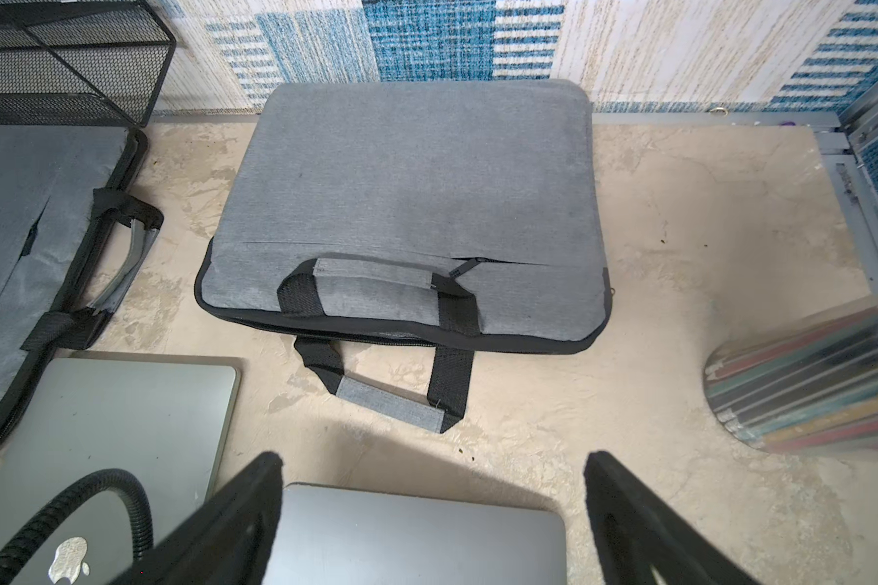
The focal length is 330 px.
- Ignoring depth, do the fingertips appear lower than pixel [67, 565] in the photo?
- No
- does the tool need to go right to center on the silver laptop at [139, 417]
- No
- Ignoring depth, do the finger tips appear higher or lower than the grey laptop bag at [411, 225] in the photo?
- Lower
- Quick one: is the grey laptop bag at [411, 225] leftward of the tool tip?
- Yes
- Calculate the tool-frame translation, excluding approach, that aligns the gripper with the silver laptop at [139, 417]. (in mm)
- Left 287 mm / down 160 mm
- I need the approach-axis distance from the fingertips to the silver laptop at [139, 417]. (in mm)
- 169 mm
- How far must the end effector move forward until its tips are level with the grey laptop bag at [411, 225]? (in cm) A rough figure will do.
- 27 cm
